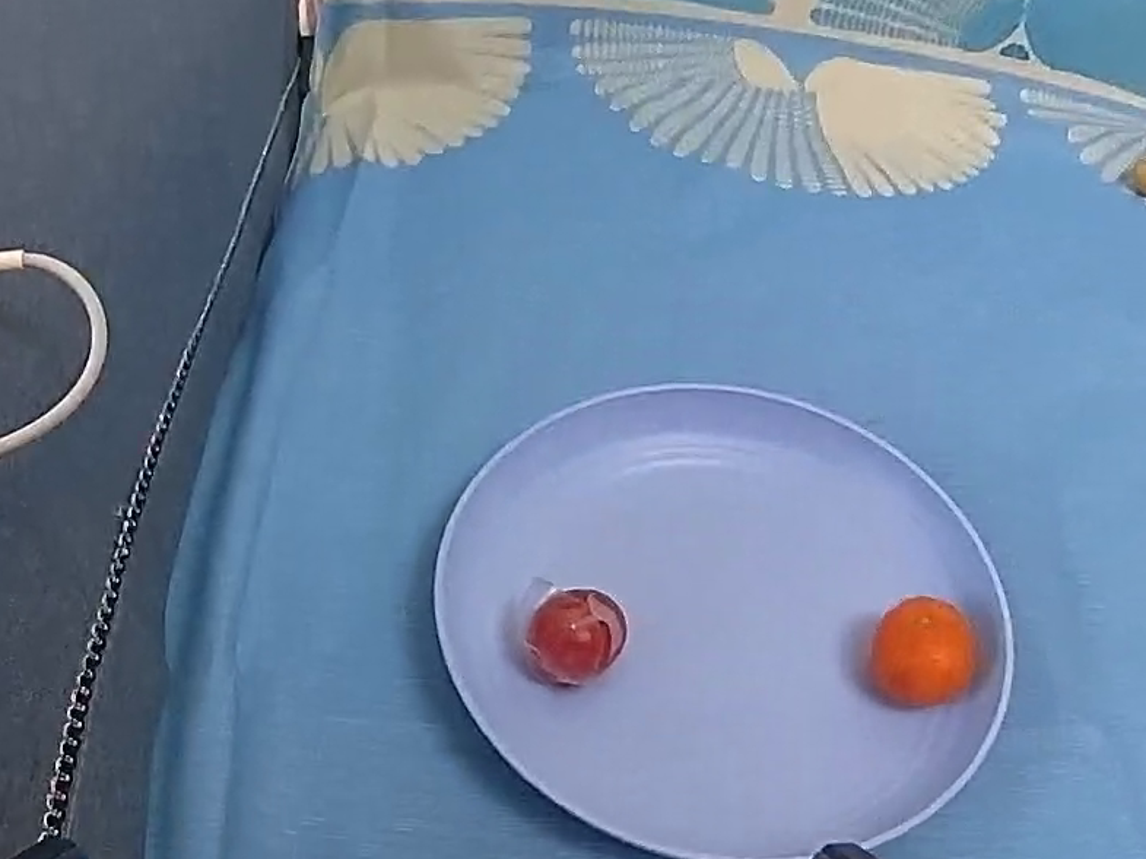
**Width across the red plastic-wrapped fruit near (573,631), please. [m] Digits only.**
0.032

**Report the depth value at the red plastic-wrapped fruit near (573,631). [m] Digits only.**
0.347

